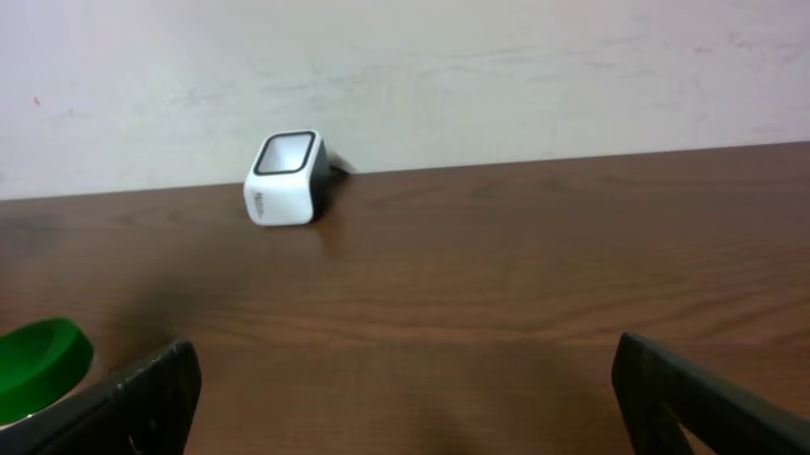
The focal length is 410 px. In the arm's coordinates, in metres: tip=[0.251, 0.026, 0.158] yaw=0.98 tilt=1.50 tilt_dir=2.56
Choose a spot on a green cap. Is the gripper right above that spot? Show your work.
Green cap: at (46, 349)
Spot straight below the gripper: below the picture
Gap right in the picture ≈ -0.240 m
Gap up in the picture ≈ 0.119 m
Picture right, in the arm's axes = (cos(yaw), sin(yaw)) = (cos(0.98), sin(0.98)) = (0.557, 0.830)
Picture up, in the arm's axes = (-sin(yaw), cos(yaw)) = (-0.830, 0.557)
Move = gap right × picture right + gap up × picture up = -0.240 × (0.557, 0.830) + 0.119 × (-0.830, 0.557) = (-0.232, -0.133) m
Goal = tip + move = (0.251, 0.026) + (-0.232, -0.133) = (0.019, -0.107) m
Distance to move = √((-0.232)² + (-0.133)²) = 0.267 m
Lined up (within 0.02 m)? 0.267 ≥ 0.02, so no
